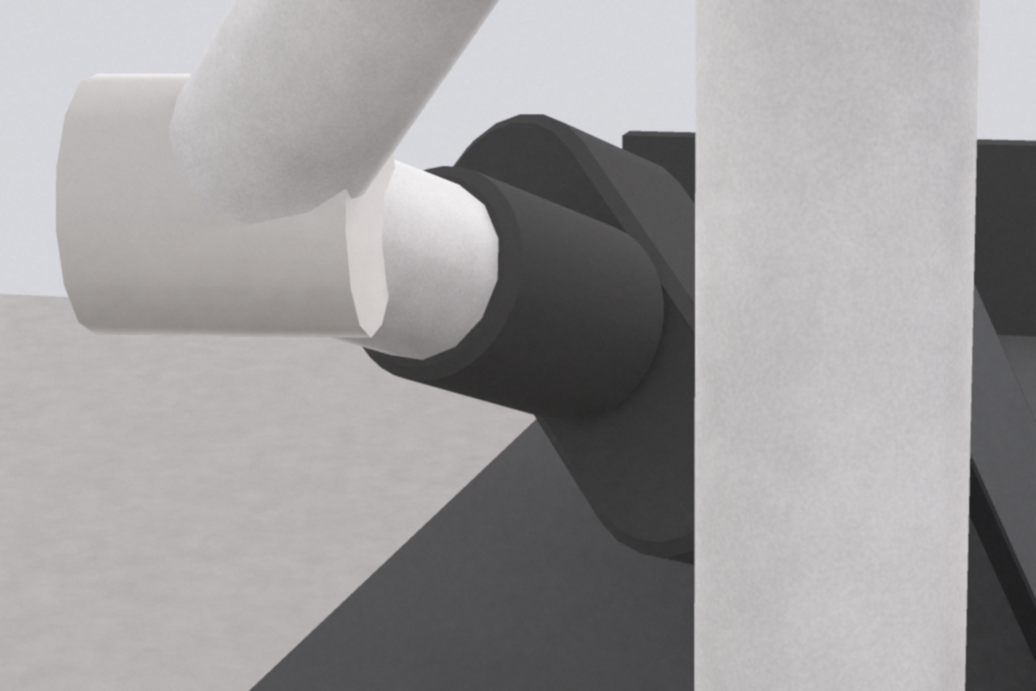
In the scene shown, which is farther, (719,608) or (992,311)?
(992,311)

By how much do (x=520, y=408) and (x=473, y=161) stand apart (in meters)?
0.09

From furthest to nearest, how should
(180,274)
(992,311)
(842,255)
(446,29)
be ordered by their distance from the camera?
(992,311) > (180,274) > (446,29) > (842,255)

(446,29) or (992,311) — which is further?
(992,311)

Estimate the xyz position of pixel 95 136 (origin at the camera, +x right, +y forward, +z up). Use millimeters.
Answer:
(-89, 524, 44)

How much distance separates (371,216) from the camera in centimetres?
54.0

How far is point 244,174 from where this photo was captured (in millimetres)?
507

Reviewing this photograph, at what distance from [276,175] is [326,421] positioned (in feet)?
13.37

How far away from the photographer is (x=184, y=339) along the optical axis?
5.23 m

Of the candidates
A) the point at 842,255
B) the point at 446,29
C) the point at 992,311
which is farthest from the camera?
the point at 992,311

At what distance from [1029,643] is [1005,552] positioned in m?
0.04

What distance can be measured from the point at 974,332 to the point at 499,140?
0.47m

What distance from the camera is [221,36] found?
0.50m

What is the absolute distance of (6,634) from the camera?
348.5 centimetres

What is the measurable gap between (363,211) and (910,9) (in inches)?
7.51

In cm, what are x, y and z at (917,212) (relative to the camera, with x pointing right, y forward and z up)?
(6.0, 37.2, 2.0)

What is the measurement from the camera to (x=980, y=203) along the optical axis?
4.892 ft

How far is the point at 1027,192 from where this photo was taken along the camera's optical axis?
148.2 centimetres

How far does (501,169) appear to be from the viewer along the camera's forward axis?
68.3 cm

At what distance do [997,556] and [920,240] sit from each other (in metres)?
0.53

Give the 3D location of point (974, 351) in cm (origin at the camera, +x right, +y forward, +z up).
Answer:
(19.6, 106.0, -0.3)

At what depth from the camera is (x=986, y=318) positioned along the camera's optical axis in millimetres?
1192
